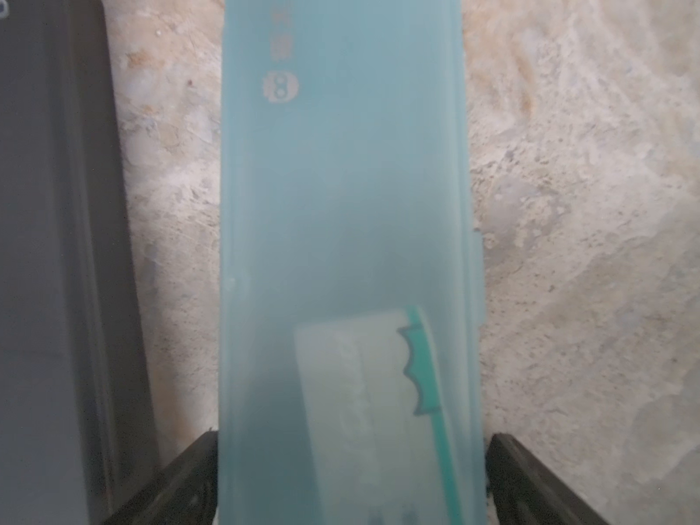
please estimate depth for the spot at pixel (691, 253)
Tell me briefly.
Looks like 9.9 centimetres.

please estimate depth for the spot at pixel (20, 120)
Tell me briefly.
Looks like 9.0 centimetres.

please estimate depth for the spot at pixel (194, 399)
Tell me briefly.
Looks like 10.1 centimetres.

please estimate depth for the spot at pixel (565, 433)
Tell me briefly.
Looks like 9.5 centimetres.

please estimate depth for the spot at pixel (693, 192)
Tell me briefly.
Looks like 10.1 centimetres.

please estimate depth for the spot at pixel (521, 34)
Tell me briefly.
Looks like 11.0 centimetres.

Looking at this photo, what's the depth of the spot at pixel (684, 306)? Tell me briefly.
9.7 centimetres.

